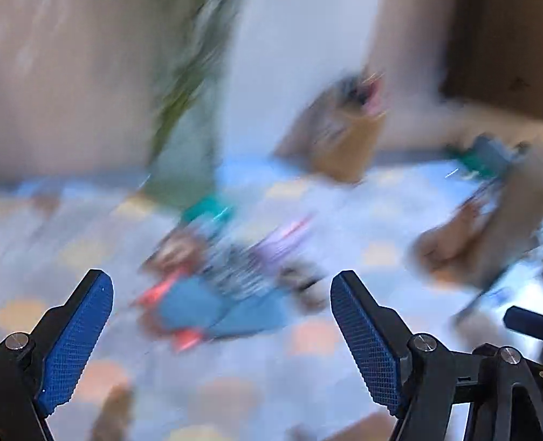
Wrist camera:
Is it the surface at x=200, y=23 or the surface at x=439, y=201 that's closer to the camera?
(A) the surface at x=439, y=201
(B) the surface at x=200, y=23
B
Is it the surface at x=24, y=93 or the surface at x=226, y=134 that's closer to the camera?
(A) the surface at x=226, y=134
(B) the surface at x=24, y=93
B
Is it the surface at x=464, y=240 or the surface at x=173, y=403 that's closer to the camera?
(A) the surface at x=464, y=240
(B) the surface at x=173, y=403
B
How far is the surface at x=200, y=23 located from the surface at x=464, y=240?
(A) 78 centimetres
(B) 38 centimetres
B
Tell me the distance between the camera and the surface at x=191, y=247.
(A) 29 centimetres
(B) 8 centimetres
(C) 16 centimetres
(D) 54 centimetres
A
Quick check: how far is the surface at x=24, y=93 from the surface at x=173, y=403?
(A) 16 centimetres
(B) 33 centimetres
B
